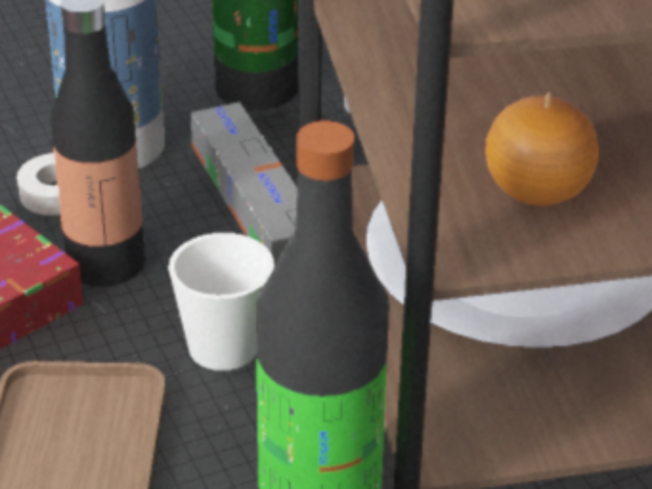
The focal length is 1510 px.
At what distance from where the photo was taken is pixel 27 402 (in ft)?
3.48

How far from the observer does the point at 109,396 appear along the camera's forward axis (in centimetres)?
106.7

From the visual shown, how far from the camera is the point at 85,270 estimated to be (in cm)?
115.7

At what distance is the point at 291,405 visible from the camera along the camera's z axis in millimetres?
867

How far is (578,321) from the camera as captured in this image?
1109 millimetres

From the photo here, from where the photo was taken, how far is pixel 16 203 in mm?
1246

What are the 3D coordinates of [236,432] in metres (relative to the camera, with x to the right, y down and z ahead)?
(-0.061, 0.128, 1.044)

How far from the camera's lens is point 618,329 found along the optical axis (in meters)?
1.09

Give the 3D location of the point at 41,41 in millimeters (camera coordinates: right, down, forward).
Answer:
(-271, -194, 1449)

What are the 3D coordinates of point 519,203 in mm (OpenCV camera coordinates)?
(123, -26, 960)

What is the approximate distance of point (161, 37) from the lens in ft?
4.78

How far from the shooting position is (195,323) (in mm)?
1064
